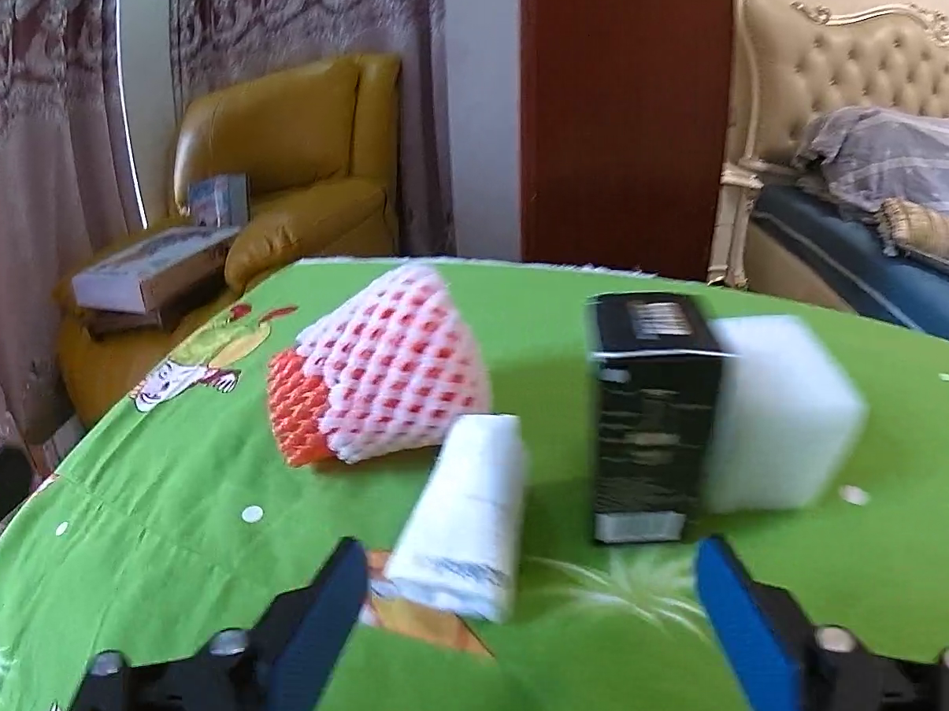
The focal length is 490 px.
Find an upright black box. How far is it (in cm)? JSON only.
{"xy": [654, 419], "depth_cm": 13.9}
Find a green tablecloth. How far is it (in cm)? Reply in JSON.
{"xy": [614, 686], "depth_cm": 13.7}
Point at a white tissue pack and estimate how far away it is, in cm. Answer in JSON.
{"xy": [468, 529], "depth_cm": 15.7}
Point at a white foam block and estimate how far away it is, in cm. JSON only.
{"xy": [780, 411], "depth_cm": 15.5}
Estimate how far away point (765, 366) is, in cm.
16.5
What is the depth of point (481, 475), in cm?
16.9
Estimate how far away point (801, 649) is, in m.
0.07
